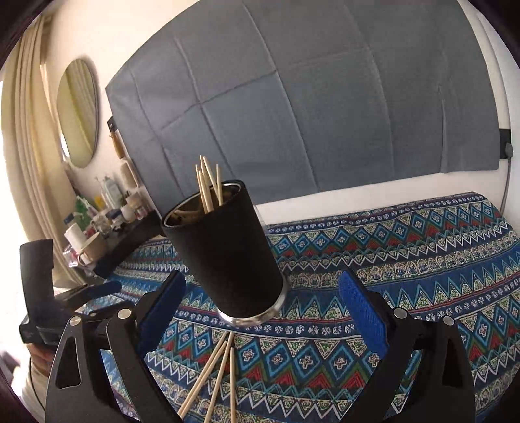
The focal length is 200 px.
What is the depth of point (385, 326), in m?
0.06
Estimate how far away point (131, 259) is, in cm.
55.3
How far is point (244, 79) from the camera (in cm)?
37.3
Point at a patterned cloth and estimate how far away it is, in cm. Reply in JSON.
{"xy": [425, 275], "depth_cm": 18.9}
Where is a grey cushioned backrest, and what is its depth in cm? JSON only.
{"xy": [304, 97], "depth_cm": 36.2}
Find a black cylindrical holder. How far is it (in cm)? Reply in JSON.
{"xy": [223, 246], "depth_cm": 19.3}
